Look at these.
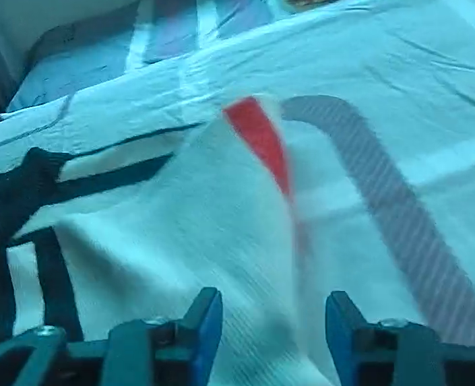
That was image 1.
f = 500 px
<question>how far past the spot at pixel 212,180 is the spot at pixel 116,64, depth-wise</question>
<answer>approximately 1019mm</answer>
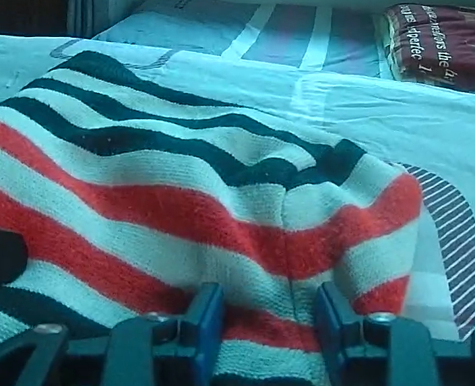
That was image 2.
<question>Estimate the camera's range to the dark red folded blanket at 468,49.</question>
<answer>approximately 1103mm</answer>
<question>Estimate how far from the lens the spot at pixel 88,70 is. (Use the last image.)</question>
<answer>approximately 299mm</answer>
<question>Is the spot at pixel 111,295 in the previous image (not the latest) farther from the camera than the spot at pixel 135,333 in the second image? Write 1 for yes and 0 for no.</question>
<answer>1</answer>
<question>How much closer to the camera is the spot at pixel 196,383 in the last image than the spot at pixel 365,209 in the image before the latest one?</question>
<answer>140mm</answer>
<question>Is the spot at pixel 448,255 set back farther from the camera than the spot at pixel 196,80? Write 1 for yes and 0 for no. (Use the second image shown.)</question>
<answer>0</answer>
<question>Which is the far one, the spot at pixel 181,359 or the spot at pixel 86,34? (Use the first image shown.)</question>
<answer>the spot at pixel 86,34</answer>
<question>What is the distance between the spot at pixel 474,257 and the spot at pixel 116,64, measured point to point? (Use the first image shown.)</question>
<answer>approximately 1224mm</answer>
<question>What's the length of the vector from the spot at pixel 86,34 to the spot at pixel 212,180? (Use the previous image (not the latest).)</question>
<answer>approximately 1501mm</answer>
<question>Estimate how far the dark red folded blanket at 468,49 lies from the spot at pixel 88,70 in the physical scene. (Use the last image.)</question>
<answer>approximately 1075mm</answer>
